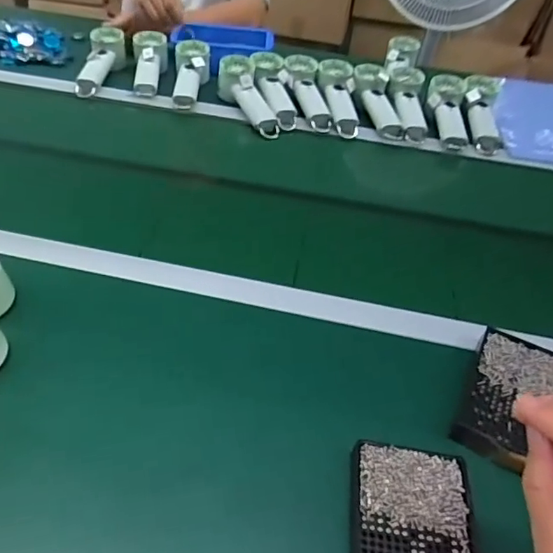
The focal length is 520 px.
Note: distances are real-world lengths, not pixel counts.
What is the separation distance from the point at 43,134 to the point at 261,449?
0.984 metres

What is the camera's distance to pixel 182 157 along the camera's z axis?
3.837 ft

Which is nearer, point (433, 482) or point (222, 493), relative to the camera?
point (433, 482)

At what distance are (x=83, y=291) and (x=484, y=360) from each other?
1.370ft

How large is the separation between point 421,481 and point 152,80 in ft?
2.726

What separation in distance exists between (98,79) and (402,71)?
1.853 ft

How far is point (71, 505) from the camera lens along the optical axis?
1.641 feet

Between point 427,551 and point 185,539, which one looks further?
point 185,539

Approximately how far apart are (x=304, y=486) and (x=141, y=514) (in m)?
0.167

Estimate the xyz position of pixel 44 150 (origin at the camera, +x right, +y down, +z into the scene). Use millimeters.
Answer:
(-544, -295, 1204)

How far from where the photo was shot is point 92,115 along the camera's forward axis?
3.781ft

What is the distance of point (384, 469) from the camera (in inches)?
16.44

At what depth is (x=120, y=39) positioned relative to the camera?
1.039m

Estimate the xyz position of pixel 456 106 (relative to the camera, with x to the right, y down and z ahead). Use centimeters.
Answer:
(31.4, -29.7, 94.2)

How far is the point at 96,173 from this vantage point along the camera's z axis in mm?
1227

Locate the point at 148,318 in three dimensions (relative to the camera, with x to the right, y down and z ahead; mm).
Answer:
(-138, 45, 553)

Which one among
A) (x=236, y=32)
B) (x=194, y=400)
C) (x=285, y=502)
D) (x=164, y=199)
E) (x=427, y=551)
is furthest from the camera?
(x=164, y=199)

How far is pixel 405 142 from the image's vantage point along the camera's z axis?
2.983 ft

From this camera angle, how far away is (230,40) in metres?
1.106

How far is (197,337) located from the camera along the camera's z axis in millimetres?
543

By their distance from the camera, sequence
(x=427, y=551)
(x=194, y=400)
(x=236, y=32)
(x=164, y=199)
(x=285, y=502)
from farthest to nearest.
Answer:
(x=164, y=199) → (x=236, y=32) → (x=194, y=400) → (x=285, y=502) → (x=427, y=551)

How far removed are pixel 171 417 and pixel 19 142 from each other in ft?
3.052

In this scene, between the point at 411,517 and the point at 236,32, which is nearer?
the point at 411,517
